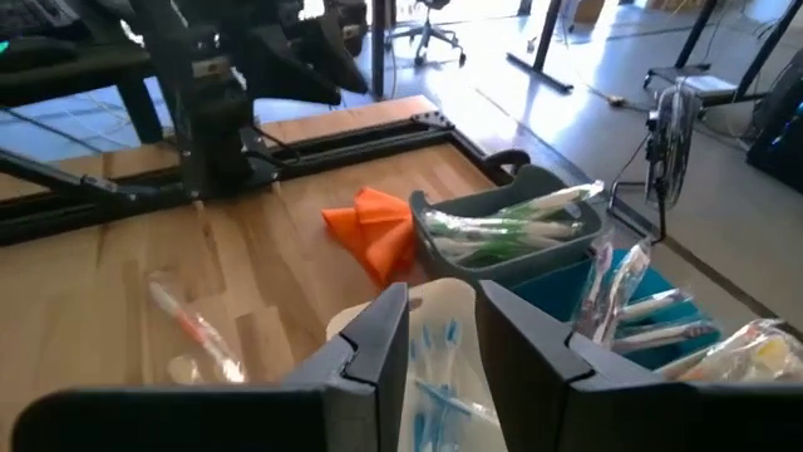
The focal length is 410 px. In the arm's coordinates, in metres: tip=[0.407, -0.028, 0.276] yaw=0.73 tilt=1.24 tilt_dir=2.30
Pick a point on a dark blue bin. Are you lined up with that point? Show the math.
Dark blue bin: at (553, 290)
Spot straight below the gripper: below the image
Gap right in the image ≈ 0.139 m
Gap up in the image ≈ 0.210 m
Image right, in the arm's axes = (cos(yaw), sin(yaw)) = (cos(0.73), sin(0.73)) = (0.745, 0.667)
Image up, in the arm's axes = (-sin(yaw), cos(yaw)) = (-0.667, 0.745)
Move = gap right × image right + gap up × image up = 0.139 × (0.745, 0.667) + 0.210 × (-0.667, 0.745) = (-0.037, 0.249) m
Target = tip + move = (0.407, -0.028) + (-0.037, 0.249) = (0.370, 0.221) m
Length of the move = √((-0.037)² + 0.249²) = 0.252 m
Lined up (within 0.02 m)? 0.252 ≥ 0.02, so no
